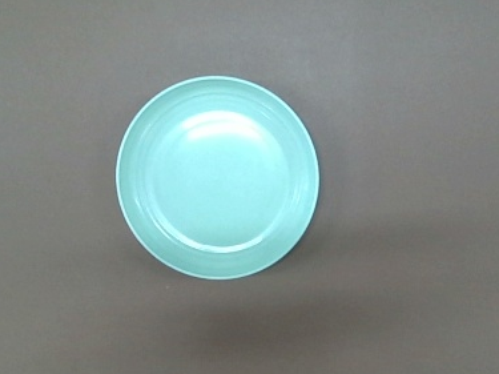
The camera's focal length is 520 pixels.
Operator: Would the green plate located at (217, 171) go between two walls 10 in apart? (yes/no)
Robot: yes
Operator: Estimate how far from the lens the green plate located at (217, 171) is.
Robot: ~52.0 cm
